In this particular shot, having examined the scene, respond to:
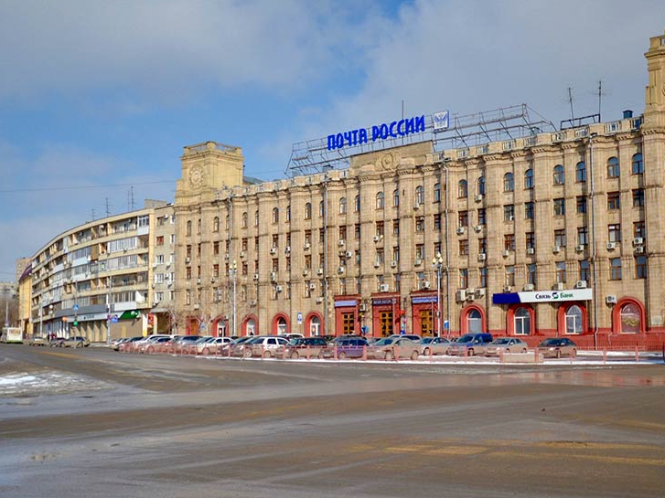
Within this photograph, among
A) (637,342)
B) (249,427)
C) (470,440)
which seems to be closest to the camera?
(470,440)

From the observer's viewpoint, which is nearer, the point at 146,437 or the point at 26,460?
the point at 26,460

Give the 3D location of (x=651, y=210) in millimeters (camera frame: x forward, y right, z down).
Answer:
(55910, 22923, -2756)

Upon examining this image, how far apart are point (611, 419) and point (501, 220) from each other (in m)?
50.2

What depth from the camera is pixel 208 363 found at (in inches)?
1787

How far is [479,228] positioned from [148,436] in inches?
2138

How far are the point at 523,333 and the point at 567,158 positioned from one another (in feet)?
46.4

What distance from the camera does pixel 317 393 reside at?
22571 millimetres

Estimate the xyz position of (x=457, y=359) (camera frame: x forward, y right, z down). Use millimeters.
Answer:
(46946, 7562, 6678)

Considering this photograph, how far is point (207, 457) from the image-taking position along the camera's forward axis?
36.0 ft

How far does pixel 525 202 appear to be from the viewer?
62.7m

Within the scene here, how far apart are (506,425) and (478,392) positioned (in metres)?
8.08

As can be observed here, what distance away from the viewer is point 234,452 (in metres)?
11.4

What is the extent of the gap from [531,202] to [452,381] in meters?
37.2

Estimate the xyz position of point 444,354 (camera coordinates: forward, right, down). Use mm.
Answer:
(49824, 7145, 6793)

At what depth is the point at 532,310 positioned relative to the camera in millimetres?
61632

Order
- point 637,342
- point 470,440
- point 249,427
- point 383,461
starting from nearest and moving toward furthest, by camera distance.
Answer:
point 383,461 → point 470,440 → point 249,427 → point 637,342

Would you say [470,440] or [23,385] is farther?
[23,385]

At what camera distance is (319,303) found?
7574cm

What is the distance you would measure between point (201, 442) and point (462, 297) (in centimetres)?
5415

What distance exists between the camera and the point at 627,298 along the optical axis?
5680cm

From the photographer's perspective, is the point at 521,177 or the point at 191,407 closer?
the point at 191,407

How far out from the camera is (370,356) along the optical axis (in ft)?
167
